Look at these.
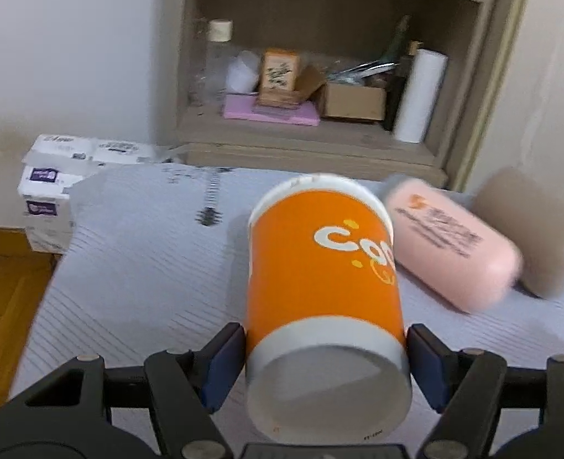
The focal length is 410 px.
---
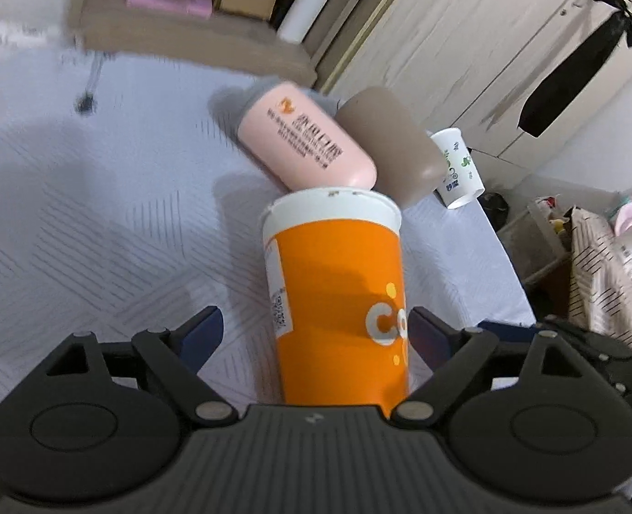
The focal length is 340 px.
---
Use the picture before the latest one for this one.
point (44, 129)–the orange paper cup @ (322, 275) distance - 1.126 m
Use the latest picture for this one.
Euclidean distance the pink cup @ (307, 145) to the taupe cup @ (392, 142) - 0.093 m
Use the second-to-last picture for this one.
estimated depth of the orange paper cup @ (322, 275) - 0.145 m
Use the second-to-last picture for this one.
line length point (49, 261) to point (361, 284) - 1.375 m
